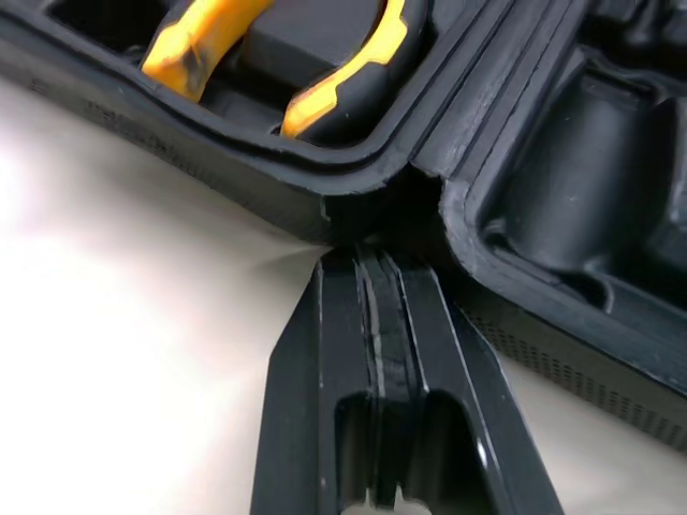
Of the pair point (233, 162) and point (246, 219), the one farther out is point (246, 219).
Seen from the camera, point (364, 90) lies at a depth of 3 in.
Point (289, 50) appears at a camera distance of 4 in.
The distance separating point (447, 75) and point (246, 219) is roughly 2 in.
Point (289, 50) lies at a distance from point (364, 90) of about 1 in.
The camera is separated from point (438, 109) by 3 in.
